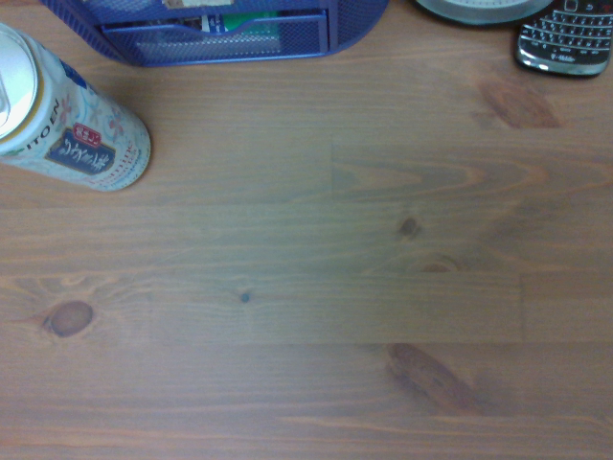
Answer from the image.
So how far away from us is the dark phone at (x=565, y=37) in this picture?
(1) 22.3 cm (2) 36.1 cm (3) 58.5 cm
(2)
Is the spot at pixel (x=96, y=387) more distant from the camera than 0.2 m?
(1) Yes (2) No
(1)
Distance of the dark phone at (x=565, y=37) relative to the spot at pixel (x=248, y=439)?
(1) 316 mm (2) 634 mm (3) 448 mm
(1)
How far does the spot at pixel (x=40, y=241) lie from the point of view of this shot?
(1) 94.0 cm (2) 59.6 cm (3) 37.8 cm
(3)
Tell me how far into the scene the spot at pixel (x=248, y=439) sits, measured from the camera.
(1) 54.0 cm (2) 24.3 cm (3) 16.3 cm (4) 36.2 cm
(4)
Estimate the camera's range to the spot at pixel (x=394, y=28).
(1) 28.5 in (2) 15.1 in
(2)
